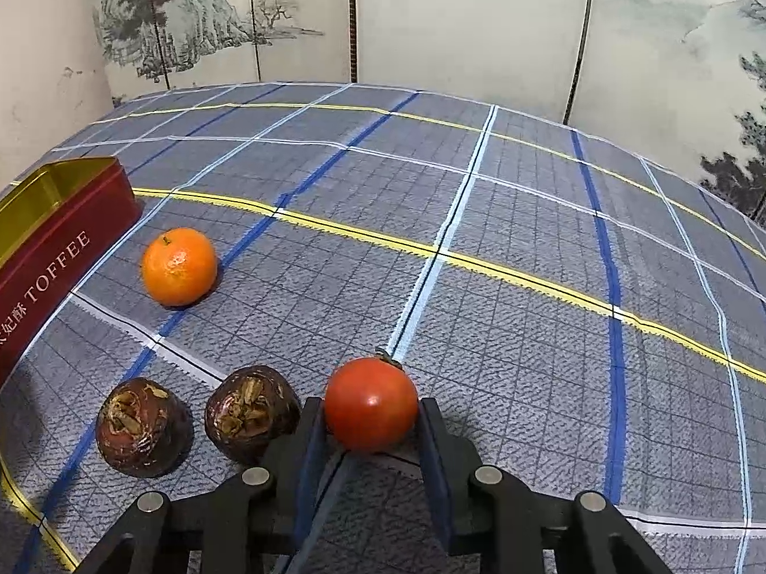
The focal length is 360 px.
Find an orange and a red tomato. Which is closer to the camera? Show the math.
Orange: pixel (180, 262), depth ≈ 14.7 cm
Red tomato: pixel (370, 400), depth ≈ 10.4 cm
Compare the depths: 10.4 < 14.7
Closer: red tomato
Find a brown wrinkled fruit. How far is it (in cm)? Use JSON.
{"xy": [254, 406], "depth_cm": 11.0}
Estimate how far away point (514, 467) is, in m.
0.115
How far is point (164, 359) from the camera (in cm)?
14.4
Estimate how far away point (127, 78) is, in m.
1.081
